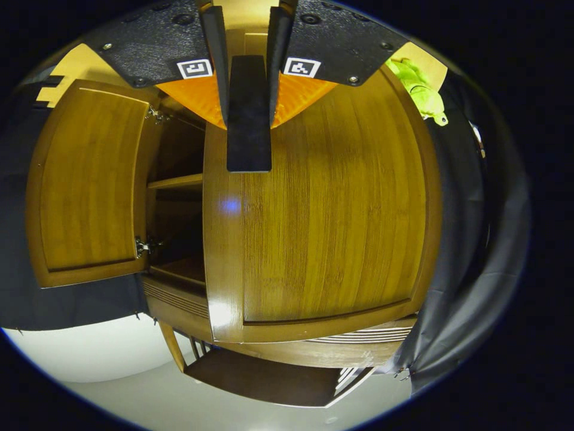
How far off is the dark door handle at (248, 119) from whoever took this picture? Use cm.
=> 10.5
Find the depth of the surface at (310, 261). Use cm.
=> 15.6
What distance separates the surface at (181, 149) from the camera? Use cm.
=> 45.8
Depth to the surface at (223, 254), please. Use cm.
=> 14.9
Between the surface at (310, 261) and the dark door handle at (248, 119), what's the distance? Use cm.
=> 13.0
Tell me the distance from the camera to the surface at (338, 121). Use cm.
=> 16.0
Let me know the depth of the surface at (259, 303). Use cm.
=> 15.5
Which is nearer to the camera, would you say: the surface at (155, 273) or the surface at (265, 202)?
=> surface at (265, 202)
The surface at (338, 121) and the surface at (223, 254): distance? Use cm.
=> 17.4
